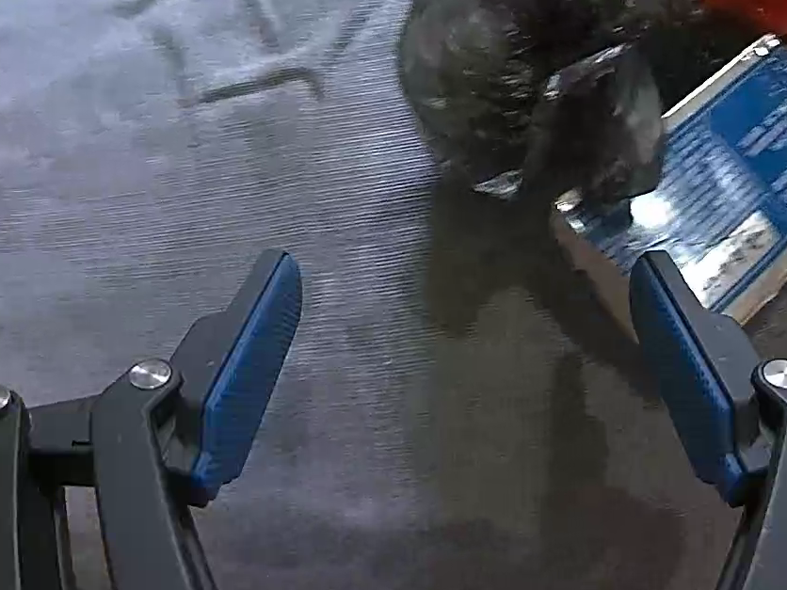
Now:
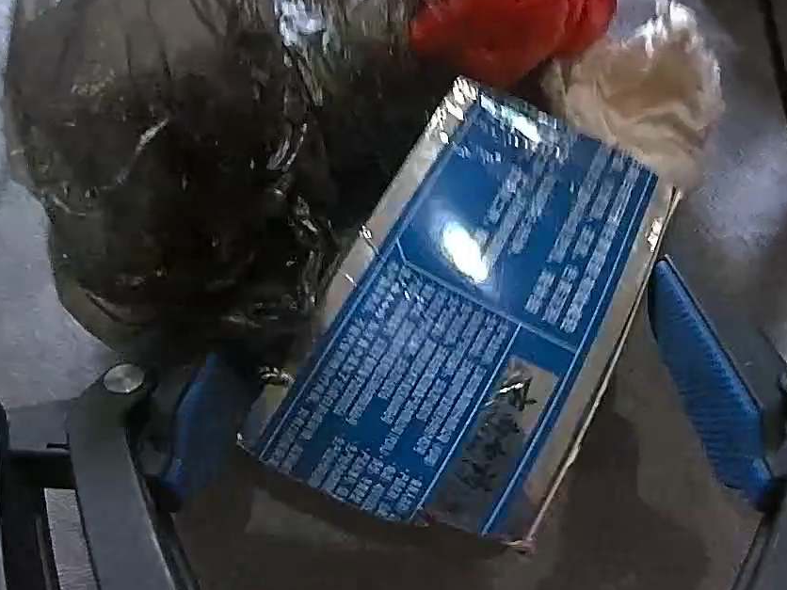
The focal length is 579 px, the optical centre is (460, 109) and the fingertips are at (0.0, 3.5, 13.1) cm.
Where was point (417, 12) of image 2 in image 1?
out of view
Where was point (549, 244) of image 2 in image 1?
out of view
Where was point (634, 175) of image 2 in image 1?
out of view
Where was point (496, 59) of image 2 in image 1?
[768, 17]
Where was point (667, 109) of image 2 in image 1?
out of view
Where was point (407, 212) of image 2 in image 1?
[715, 99]
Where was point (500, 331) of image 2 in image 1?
[752, 194]
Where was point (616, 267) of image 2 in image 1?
out of view
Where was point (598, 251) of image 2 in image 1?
out of view
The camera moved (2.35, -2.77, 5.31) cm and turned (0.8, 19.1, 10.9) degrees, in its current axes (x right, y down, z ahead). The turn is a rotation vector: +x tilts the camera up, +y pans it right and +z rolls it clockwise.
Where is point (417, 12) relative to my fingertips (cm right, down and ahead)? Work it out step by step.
Same point in image 1: out of view, so can't triangulate
Depth: about 14.1 cm
Right of the camera = (x - centre x) * depth / focal length = (417 - 460) * 14.1 / 579 = -1.0 cm
Down from the camera = (y - centre y) * depth / focal length = (12 - 109) * 14.1 / 579 = -2.4 cm
From the fingertips = (right, down, depth) - fingertips = (-1.0, -2.4, 14.1) - (0.0, 3.5, 13.1) = (-1.0, -5.9, 1.0) cm
Is that point where the fingertips would close? no
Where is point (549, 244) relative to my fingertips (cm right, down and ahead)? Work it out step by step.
Same point in image 1: out of view, so can't triangulate
Depth: about 11.2 cm
Right of the camera = (x - centre x) * depth / focal length = (549 - 460) * 11.2 / 579 = 1.7 cm
Down from the camera = (y - centre y) * depth / focal length = (244 - 109) * 11.2 / 579 = 2.6 cm
From the fingertips = (right, down, depth) - fingertips = (1.7, 2.6, 11.2) - (0.0, 3.5, 13.1) = (1.7, -0.9, -1.9) cm
Is that point where the fingertips would close? maybe
